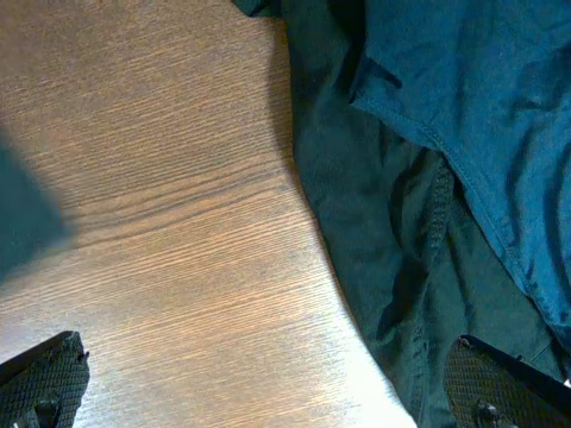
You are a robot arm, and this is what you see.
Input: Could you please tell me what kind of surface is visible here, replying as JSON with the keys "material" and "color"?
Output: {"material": "wood grain", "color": "brown"}
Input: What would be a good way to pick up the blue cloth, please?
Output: Pinch a raised fold gently, then lift slowly.
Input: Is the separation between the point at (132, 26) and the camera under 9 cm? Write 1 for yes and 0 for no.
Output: 0
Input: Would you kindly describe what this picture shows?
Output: Dark green and blue fabric lies crumpled on a brown wood-grain surface, with black gripper fingers at the lower corners and a blurry dark shape at the left edge.
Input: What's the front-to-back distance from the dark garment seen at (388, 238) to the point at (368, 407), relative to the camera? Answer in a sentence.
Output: The point at (368, 407) sits 6.0 cm further back.
